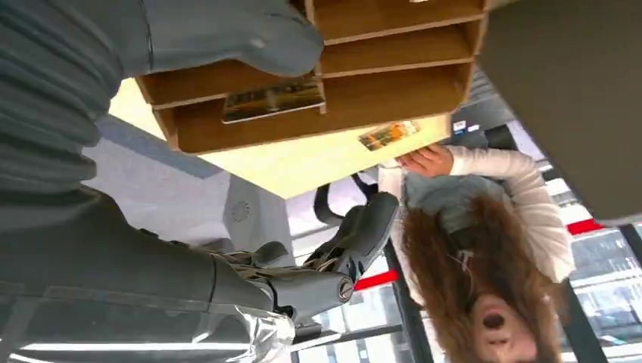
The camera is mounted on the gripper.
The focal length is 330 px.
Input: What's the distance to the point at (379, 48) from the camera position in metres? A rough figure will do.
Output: The point at (379, 48) sits about 0.21 m away.
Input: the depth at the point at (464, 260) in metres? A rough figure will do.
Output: Estimated at 0.75 m.
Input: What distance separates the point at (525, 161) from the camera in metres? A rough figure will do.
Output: Close to 0.75 m.
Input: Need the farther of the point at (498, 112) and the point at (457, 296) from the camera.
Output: the point at (457, 296)
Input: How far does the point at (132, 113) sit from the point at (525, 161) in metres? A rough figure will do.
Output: My estimate is 0.78 m.
